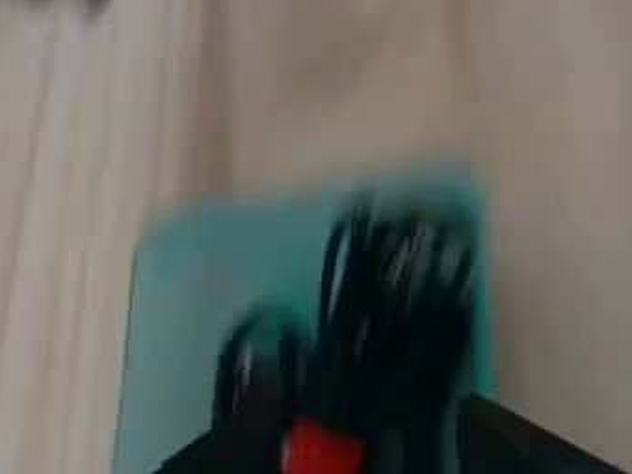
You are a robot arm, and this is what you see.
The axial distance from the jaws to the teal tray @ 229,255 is 19.0 cm.
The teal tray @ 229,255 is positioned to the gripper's left.
